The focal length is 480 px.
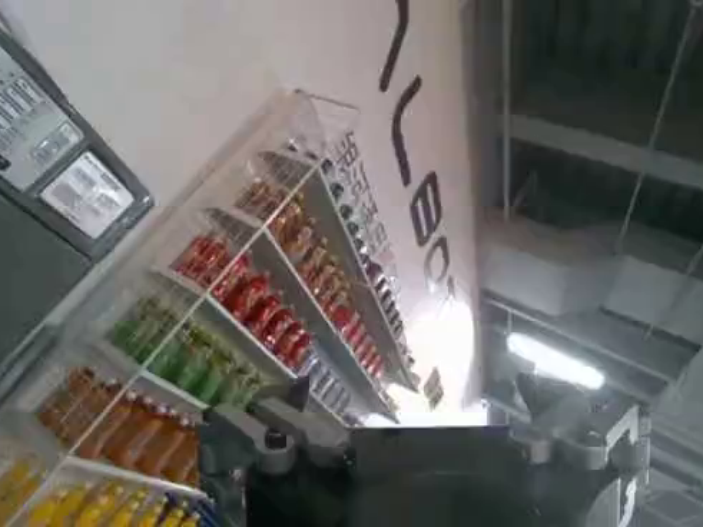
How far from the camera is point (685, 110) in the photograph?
3.139 meters

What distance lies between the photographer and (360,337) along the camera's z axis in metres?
2.898

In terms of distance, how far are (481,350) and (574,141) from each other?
13.408ft

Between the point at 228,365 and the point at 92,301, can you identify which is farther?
the point at 228,365

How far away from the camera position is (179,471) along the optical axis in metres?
2.076

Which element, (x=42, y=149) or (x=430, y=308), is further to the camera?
(x=430, y=308)

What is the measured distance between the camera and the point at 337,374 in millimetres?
3241

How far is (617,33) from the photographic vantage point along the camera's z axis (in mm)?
3282

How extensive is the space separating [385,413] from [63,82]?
312.5cm

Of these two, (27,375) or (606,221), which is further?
(606,221)

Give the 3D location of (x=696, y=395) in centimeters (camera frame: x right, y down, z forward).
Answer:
(382.7, 146.8, 486.4)

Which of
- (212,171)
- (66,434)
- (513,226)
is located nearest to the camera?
(66,434)

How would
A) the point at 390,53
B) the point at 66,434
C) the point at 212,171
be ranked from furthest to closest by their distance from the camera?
the point at 390,53 → the point at 212,171 → the point at 66,434

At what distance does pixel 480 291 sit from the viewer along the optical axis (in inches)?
224.36

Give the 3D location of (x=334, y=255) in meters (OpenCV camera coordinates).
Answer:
(-0.080, -0.038, 2.385)

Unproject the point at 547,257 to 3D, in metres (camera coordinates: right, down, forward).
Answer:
(1.913, -0.063, 4.466)

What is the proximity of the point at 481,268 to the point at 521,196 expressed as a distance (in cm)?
101.8

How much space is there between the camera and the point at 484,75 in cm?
346.0

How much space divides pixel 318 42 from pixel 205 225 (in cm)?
92.3

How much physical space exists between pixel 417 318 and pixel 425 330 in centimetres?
37.1

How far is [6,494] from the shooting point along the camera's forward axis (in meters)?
1.577

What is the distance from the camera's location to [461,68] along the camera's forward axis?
10.404ft

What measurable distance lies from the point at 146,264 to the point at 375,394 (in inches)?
81.87
